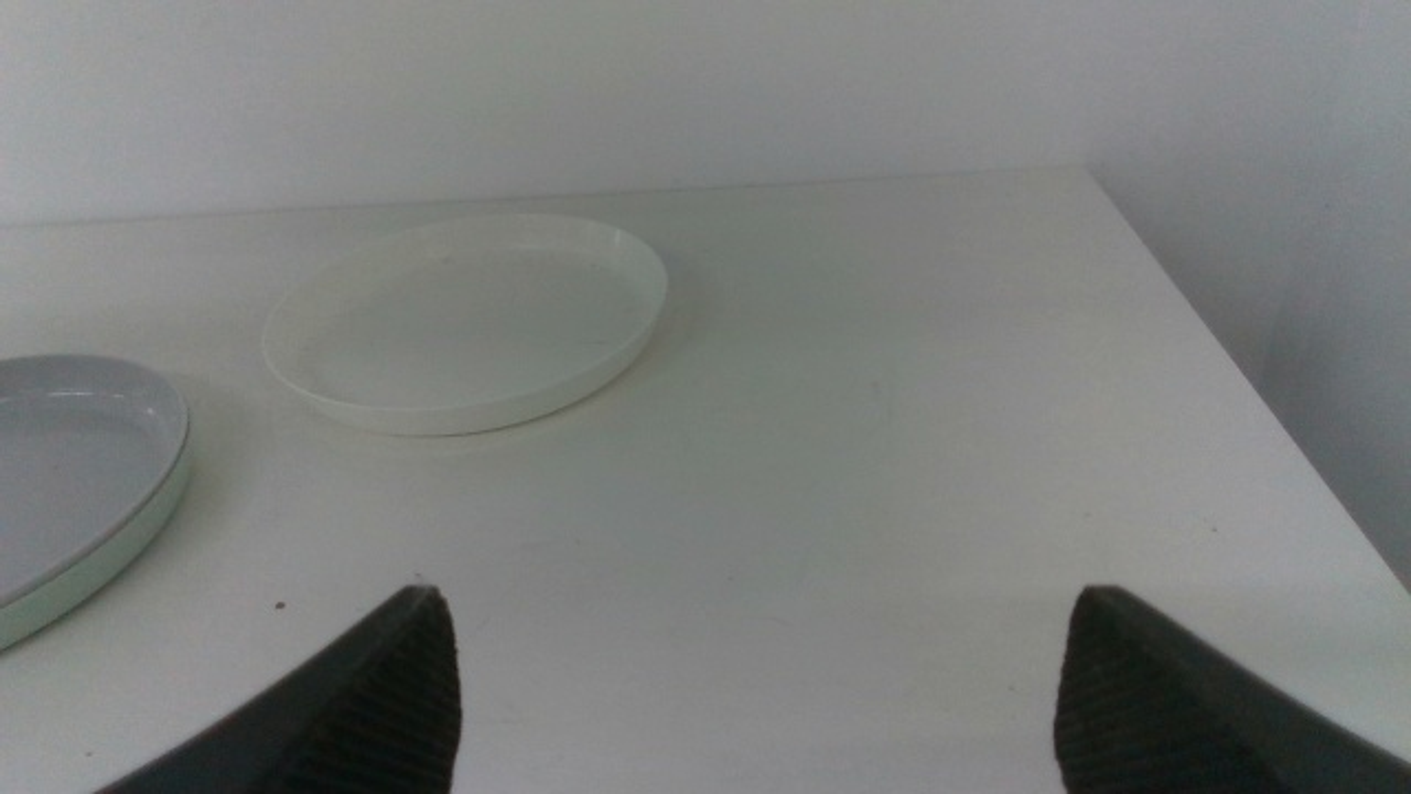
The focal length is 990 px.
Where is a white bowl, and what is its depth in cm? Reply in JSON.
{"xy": [470, 320], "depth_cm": 48.8}
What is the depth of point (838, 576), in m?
0.334
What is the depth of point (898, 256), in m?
0.527
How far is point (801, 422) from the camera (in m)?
0.409
